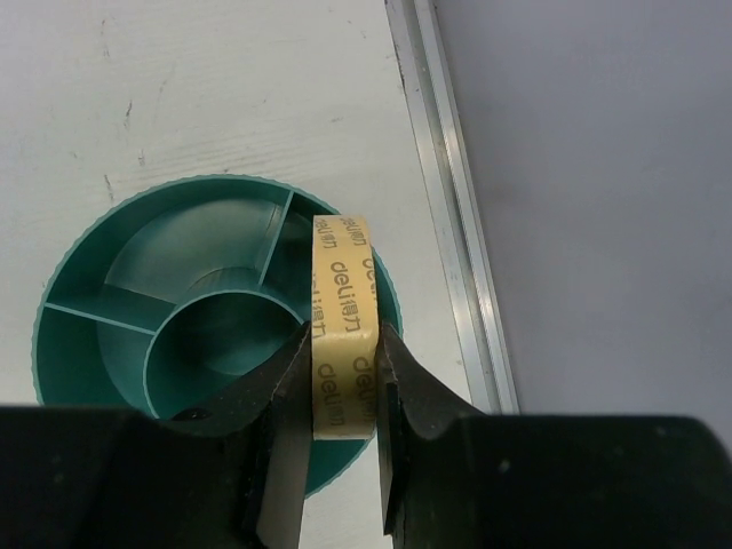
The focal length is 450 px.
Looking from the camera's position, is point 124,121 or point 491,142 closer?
point 124,121

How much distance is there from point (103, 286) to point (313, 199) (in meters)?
0.106

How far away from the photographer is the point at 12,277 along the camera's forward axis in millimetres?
243

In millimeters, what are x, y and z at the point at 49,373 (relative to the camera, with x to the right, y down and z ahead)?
(-126, 37, 176)

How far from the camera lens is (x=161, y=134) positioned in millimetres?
256

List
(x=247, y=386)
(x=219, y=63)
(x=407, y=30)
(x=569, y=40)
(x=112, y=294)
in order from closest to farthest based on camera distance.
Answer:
(x=247, y=386) → (x=112, y=294) → (x=569, y=40) → (x=219, y=63) → (x=407, y=30)

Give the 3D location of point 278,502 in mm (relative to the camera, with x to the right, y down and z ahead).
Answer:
(-16, 39, 79)

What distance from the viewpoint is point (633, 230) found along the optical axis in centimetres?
23.0

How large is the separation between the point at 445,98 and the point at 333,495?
0.948 ft

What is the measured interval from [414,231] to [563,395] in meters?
0.164

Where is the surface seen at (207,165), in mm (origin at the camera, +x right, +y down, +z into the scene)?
(-94, -69, 264)

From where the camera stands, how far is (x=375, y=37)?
0.928ft

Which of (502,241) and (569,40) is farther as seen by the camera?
(502,241)

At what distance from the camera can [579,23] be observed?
222 mm

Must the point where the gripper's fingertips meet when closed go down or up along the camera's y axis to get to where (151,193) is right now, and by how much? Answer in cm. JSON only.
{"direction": "up", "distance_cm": 5.1}

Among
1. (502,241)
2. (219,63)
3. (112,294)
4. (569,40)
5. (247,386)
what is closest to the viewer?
(247,386)

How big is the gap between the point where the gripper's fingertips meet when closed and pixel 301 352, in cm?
3.8

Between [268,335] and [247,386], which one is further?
[268,335]

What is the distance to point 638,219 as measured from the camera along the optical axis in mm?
225

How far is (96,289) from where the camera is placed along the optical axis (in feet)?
0.643

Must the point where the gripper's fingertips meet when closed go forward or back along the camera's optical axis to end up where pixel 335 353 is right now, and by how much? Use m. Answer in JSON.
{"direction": "back", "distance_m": 0.024}

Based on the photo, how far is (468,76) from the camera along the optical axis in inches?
12.35

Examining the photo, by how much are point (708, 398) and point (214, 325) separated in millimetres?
254

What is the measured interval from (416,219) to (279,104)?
11.3cm

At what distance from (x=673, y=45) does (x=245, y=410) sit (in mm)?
220

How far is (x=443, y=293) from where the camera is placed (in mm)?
315

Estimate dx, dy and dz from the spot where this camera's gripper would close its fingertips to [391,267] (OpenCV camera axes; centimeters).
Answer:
(2.3, -2.6, 15.3)
